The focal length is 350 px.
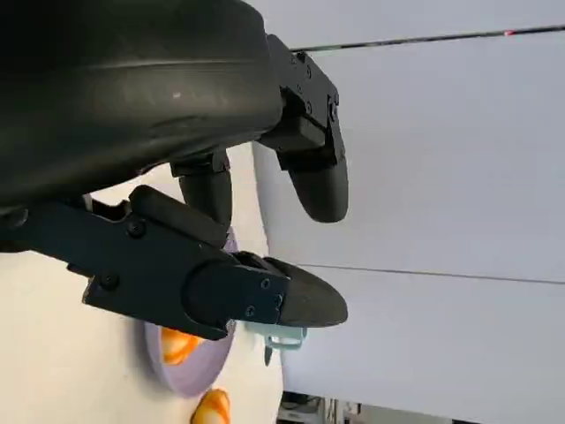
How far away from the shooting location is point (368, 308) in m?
0.689

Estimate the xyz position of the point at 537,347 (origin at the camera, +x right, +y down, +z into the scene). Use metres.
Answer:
(0.450, 0.243, 0.619)

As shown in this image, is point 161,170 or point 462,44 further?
point 462,44

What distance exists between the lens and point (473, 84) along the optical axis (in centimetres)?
48.5

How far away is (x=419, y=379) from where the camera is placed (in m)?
0.724

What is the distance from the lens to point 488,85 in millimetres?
480

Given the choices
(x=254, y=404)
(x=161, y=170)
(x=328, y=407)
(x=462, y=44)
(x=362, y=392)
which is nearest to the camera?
(x=161, y=170)

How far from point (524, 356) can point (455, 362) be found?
0.121m

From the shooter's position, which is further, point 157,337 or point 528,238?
point 528,238

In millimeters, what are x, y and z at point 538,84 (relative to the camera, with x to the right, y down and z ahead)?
(338, -175, 463)

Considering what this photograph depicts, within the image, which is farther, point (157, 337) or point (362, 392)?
point (362, 392)

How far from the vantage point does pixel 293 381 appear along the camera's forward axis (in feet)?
2.740

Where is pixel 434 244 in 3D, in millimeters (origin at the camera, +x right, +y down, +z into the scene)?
(253, 53, 595)

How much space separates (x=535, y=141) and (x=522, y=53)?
0.406 ft

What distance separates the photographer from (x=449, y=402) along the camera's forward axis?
0.726 meters

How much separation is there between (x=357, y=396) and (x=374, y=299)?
0.280 metres

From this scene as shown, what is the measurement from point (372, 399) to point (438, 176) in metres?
0.541

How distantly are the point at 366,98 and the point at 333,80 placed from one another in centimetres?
5.9

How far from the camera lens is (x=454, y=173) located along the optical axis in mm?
541

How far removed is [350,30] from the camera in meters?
0.505

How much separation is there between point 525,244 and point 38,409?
63.9 cm

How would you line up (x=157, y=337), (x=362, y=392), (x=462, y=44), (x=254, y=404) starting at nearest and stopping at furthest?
(x=157, y=337)
(x=462, y=44)
(x=254, y=404)
(x=362, y=392)

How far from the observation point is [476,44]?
0.465 meters
